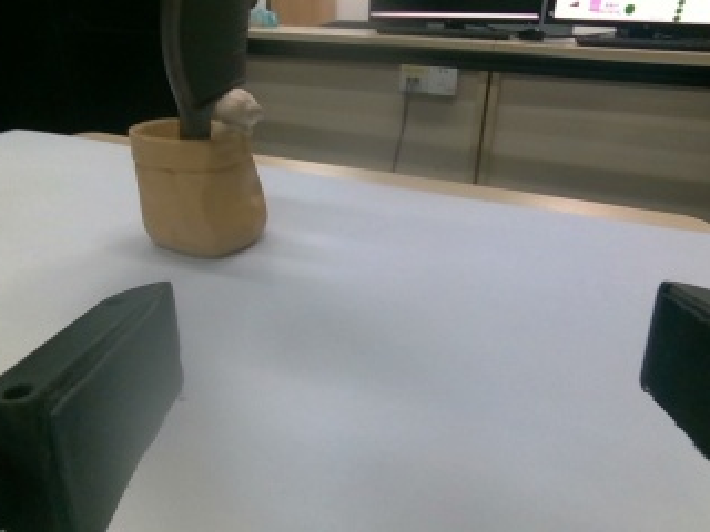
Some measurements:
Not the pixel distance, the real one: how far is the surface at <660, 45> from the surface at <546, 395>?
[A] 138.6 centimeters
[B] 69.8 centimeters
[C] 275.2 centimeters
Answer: [A] 138.6 centimeters
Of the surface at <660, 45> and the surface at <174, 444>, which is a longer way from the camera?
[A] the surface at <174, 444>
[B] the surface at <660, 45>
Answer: [B] the surface at <660, 45>
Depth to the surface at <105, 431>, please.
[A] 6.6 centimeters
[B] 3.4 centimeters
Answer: [A] 6.6 centimeters
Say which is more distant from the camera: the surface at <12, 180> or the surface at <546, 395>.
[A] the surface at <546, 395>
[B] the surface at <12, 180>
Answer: [B] the surface at <12, 180>
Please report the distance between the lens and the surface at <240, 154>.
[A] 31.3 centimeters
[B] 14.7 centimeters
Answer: [A] 31.3 centimeters
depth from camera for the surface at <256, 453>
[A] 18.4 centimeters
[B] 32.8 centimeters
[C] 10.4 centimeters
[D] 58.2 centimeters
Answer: [A] 18.4 centimeters
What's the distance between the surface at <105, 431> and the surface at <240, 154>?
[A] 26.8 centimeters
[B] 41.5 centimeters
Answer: [A] 26.8 centimeters
